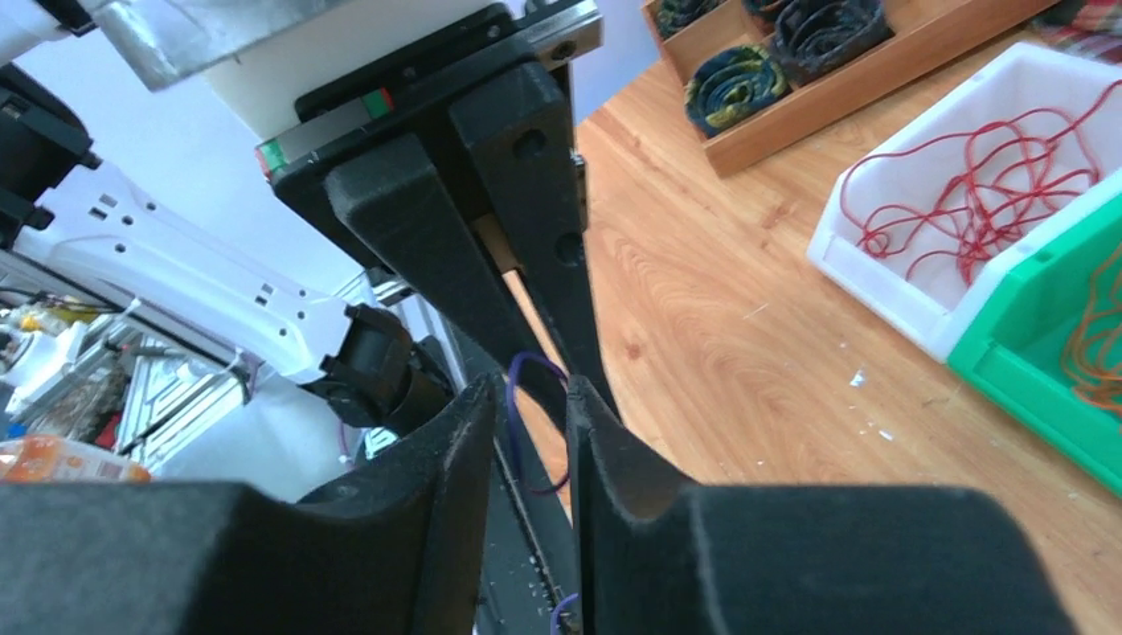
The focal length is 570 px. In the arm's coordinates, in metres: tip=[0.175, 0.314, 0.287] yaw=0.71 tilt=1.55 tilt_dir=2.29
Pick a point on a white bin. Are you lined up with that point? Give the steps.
White bin: pixel (1034, 78)
Going straight down, the gripper lands at: (766, 606)
Offset right in the picture ≈ 0.246 m
Offset up in the picture ≈ 0.265 m
Picture right, in the arm's axes = (cos(yaw), sin(yaw)) = (cos(0.71), sin(0.71)) = (0.758, 0.652)
Picture up, in the arm's axes = (-sin(yaw), cos(yaw)) = (-0.652, 0.758)
Move = offset right * picture right + offset up * picture up = 0.246 * (0.758, 0.652) + 0.265 * (-0.652, 0.758) = (0.014, 0.361) m
Goal = tip + move = (0.175, 0.314) + (0.014, 0.361) = (0.189, 0.675) m
Distance to move = sqrt(0.014^2 + 0.361^2) = 0.361 m
Lined up (within 0.02 m)? 0.361 >= 0.02, so no
